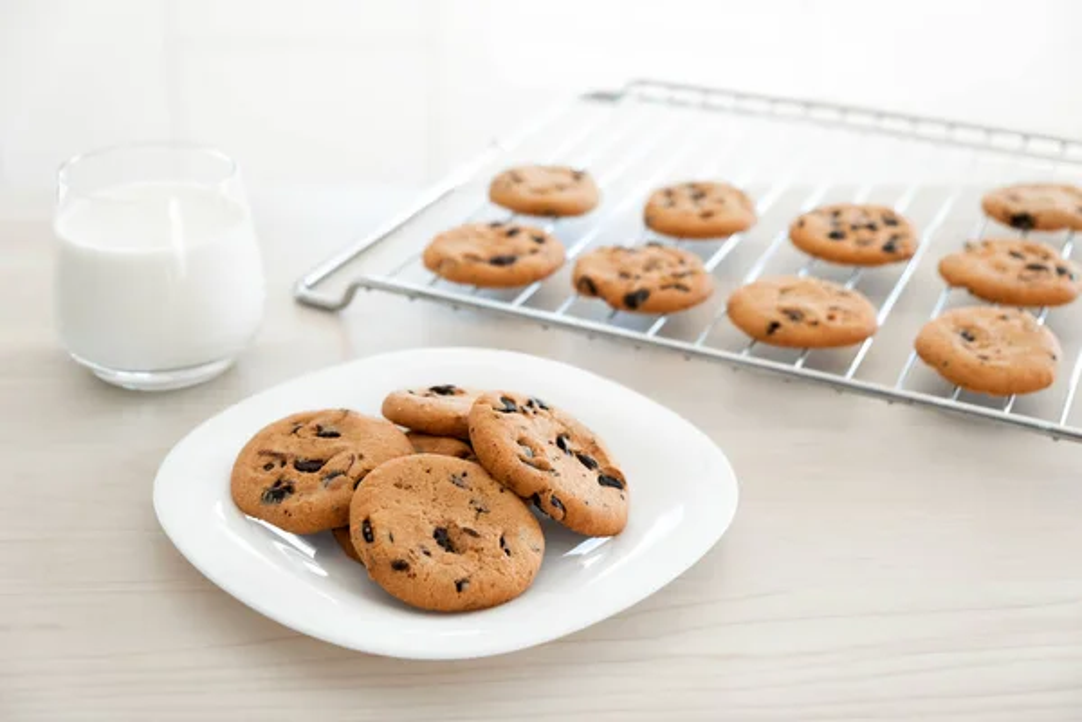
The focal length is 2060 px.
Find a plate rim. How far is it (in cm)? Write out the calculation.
Location: (435, 650)
Edges: (159, 520), (733, 515)
Size in the image = √((733 - 159)² + (520 - 515)²) = 574 px
True size ≈ 19.2 cm
Depth = focal length × true size / size in the image = 2060 × 19.2 / 574 = 68.9 cm
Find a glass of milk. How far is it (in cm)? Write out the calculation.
Location: (155, 264)
Edges: (143, 145), (168, 387)
Size in the image = √((168 - 143)² + (387 - 145)²) = 243 px
True size ≈ 9.7 cm
Depth = focal length × true size / size in the image = 2060 × 9.7 / 243 = 82.2 cm
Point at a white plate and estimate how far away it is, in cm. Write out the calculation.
Location: (570, 560)
Edges: (165, 522), (733, 500)
Size in the image = √((733 - 165)² + (522 - 500)²) = 568 px
True size ≈ 20.1 cm
Depth = focal length × true size / size in the image = 2060 × 20.1 / 568 = 72.9 cm
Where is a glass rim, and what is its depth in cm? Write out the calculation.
Location: (139, 145)
Edges: (56, 172), (229, 156)
Size in the image = √((229 - 56)² + (172 - 156)²) = 174 px
True size ≈ 6.8 cm
Depth = focal length × true size / size in the image = 2060 × 6.8 / 174 = 80.5 cm
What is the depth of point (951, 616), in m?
0.719
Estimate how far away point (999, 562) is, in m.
0.747
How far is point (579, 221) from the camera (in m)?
1.027
